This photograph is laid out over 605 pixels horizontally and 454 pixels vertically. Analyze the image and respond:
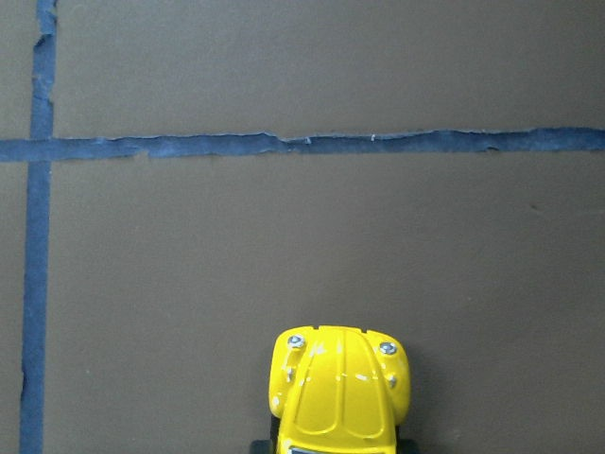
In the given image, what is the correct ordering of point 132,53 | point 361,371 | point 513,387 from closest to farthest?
point 361,371
point 513,387
point 132,53

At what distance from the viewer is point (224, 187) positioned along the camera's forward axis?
0.18 metres

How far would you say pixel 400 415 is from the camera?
143mm

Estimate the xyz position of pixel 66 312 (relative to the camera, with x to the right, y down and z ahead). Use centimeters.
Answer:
(-9.7, 3.4, 18.1)

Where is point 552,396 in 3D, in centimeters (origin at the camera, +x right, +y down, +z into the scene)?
(9.5, 6.4, 16.8)

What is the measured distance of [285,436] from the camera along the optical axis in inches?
5.29

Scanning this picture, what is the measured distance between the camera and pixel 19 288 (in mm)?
183

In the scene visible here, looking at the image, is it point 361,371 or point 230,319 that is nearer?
point 361,371

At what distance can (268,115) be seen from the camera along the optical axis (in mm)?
184

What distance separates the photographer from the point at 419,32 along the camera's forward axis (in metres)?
0.18

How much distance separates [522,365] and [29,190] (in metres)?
0.21

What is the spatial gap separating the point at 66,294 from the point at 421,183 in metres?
0.15

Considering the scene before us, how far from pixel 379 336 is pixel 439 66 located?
0.367 feet

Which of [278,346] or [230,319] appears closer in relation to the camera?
[278,346]

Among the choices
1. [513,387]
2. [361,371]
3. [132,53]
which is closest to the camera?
[361,371]

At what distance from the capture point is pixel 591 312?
170mm

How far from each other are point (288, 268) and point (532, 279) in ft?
0.31

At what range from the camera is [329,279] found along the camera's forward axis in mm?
176

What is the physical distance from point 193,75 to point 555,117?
0.493 feet

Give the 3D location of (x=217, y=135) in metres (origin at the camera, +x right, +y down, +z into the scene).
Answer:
(-0.036, -0.039, 0.184)

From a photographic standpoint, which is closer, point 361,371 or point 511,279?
point 361,371

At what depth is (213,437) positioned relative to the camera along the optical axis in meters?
0.17

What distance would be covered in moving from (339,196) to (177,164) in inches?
2.72
